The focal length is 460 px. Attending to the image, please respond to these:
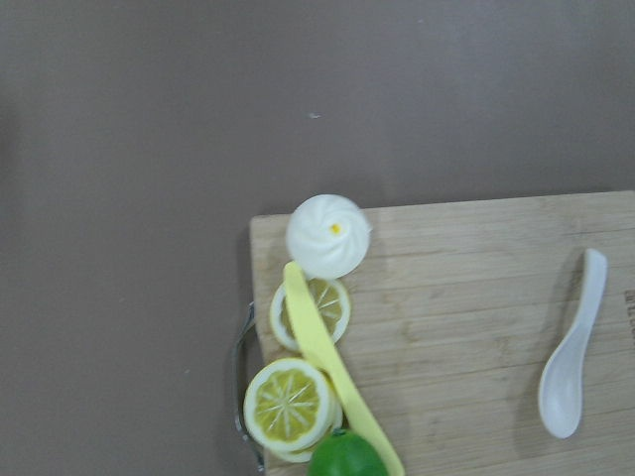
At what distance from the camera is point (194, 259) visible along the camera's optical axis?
0.35 metres

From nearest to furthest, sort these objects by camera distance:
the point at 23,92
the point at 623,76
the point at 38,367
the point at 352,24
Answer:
the point at 38,367 → the point at 23,92 → the point at 352,24 → the point at 623,76

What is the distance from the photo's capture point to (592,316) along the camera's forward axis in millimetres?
359

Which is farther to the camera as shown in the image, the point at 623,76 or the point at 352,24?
the point at 623,76

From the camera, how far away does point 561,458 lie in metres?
0.35

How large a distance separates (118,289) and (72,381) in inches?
2.76

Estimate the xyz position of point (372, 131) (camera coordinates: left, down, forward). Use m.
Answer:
(-0.046, -0.092, 0.388)

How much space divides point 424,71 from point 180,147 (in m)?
0.22

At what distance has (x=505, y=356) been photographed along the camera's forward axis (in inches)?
14.18

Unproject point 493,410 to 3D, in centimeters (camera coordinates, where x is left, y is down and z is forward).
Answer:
(-13.4, 12.9, 35.2)

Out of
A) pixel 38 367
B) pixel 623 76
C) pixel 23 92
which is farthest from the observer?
pixel 623 76

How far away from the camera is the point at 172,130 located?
1.188 feet

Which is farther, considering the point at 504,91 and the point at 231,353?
the point at 504,91

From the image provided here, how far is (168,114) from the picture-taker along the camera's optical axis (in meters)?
0.36

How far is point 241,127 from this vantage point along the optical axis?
0.37 meters

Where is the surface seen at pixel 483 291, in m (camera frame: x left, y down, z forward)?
(-0.131, 0.040, 0.366)

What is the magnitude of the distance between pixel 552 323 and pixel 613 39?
0.935 ft

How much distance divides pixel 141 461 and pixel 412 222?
0.26m

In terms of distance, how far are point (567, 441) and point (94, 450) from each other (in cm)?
35.1

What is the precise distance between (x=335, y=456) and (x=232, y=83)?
0.948 feet

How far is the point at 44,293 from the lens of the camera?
0.33 m

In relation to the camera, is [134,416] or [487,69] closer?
[134,416]

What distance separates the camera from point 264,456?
0.33m
